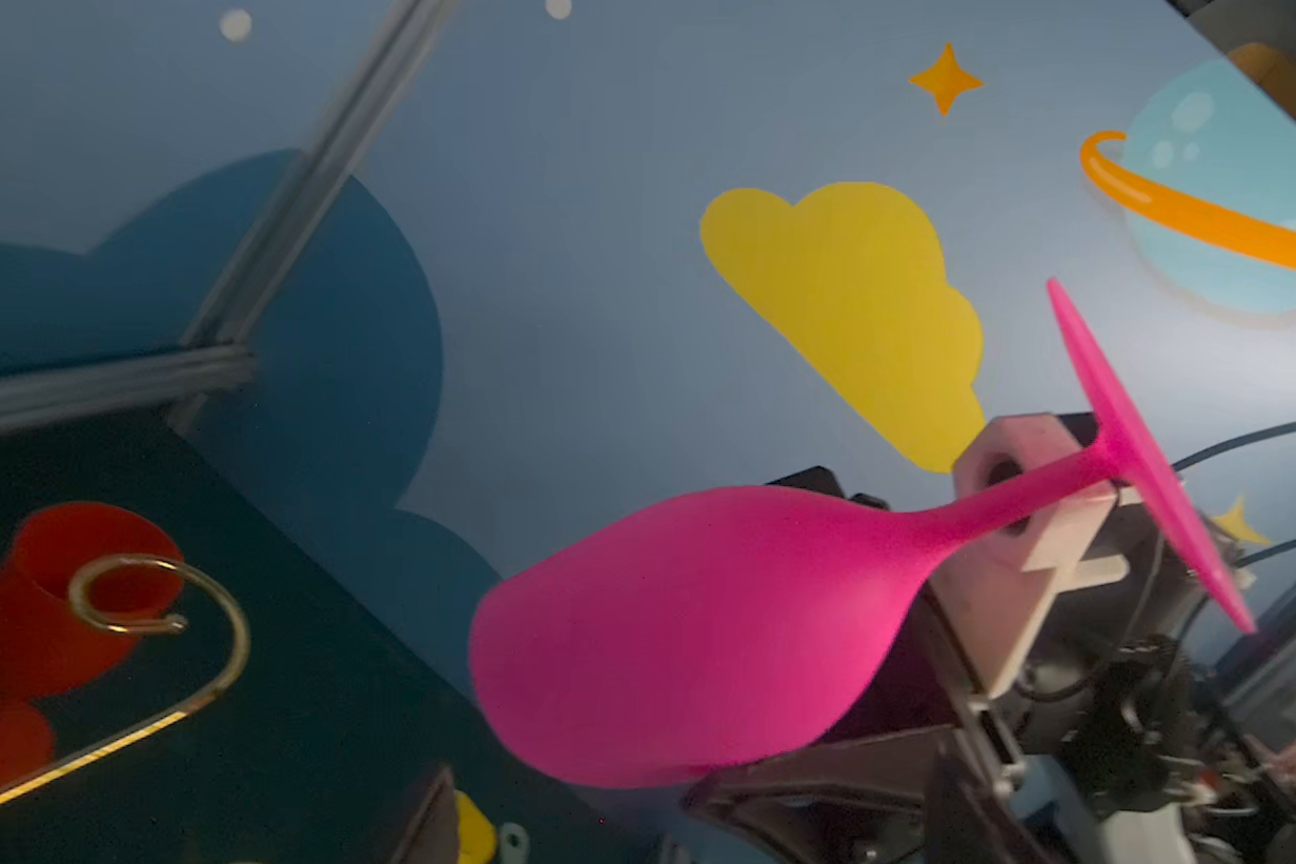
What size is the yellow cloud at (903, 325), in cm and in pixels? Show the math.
Real span ≈ 27.3 cm
Edge pixels: (773, 195), (976, 398)
Span in pixels = sqrt((976 - 773)^2 + (398 - 195)^2) = 287 px
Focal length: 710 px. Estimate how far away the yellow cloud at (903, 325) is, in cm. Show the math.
Distance = focal length * real span / span in pixels = 710 * 27.3 / 287 = 67.5 cm
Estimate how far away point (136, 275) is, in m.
0.636
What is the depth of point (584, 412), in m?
0.750
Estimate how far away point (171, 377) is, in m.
0.698
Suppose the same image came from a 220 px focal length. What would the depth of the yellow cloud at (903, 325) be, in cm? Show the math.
Distance = focal length * real span / span in pixels = 220 * 27.3 / 287 = 20.9 cm
